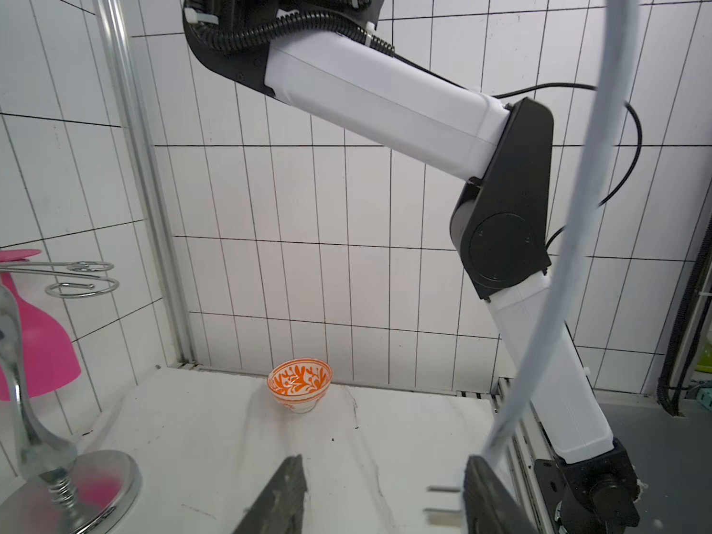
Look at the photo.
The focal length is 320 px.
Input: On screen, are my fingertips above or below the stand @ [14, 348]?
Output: Below
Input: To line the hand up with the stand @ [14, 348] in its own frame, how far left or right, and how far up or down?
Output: Left 37.7 cm / down 11.5 cm
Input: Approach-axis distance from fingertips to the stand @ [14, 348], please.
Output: 21.0 cm
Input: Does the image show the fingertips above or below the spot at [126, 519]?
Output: Above
